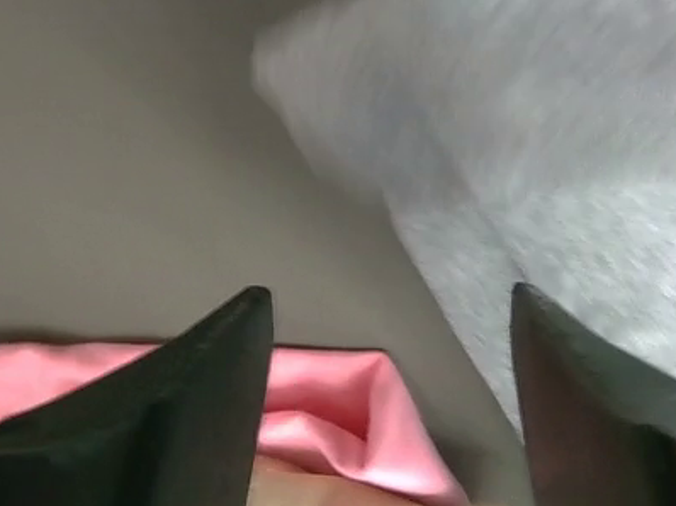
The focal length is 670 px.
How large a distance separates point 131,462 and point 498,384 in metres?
0.176

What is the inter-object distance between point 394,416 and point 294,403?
0.040 m

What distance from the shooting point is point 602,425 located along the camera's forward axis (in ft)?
0.252

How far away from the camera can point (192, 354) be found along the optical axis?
0.104 meters

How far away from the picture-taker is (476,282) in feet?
0.649

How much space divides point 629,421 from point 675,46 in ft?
0.333

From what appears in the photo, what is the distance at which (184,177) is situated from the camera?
0.644 ft

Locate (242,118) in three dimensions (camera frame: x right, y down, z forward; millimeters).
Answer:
(-25, -36, 178)

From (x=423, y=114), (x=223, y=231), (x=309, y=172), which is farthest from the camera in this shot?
(x=223, y=231)

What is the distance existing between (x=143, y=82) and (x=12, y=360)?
0.139 metres

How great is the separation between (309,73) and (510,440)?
0.158 meters

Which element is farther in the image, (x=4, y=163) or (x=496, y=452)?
(x=496, y=452)

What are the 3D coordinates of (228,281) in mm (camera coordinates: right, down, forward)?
(-36, 9, 222)

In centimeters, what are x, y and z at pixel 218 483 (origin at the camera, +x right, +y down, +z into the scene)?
(-1.8, 3.4, 10.2)

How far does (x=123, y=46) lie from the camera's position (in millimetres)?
171

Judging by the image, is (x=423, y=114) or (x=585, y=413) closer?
(x=585, y=413)

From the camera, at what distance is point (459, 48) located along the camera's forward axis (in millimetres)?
151

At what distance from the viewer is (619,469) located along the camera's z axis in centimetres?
7.1

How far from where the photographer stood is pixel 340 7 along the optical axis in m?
0.151

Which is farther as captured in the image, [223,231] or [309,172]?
[223,231]

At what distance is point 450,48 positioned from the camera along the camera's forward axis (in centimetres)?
15.1

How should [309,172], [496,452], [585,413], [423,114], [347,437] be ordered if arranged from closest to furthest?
[585,413], [423,114], [309,172], [347,437], [496,452]

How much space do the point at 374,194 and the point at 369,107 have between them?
0.089 feet
